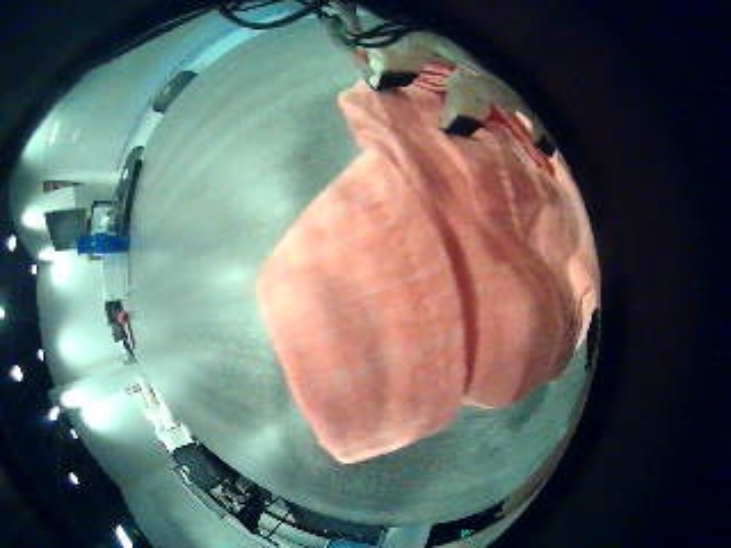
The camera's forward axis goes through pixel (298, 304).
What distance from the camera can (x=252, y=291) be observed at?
13.6cm

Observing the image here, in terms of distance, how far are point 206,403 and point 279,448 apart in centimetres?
14.1

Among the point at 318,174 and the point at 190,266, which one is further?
the point at 190,266

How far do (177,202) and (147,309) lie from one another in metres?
0.283

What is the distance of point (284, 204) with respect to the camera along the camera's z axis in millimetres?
110

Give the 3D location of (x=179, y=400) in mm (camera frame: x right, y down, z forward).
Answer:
(-275, 227, 314)

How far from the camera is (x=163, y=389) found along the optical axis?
390mm

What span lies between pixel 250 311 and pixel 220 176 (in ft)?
0.468

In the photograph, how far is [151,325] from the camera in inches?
12.80

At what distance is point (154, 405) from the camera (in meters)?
1.786

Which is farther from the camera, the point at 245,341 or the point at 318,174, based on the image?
the point at 245,341

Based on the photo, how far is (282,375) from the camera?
0.134 metres

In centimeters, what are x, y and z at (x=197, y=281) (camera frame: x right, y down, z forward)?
(-11.5, -2.5, 17.9)

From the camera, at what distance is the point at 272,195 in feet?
0.371

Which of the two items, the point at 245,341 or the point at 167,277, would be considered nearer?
the point at 245,341

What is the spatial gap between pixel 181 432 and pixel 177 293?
6.725ft

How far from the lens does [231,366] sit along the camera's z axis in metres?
0.167

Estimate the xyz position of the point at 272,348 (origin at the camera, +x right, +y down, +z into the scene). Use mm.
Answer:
(-20, 36, 134)

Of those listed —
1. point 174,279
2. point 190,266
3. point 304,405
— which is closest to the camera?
point 304,405

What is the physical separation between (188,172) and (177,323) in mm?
225

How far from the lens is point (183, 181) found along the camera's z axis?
0.181 m

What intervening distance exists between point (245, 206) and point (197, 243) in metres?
0.083

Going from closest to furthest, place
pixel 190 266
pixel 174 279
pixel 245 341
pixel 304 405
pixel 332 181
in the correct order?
pixel 332 181
pixel 304 405
pixel 245 341
pixel 190 266
pixel 174 279
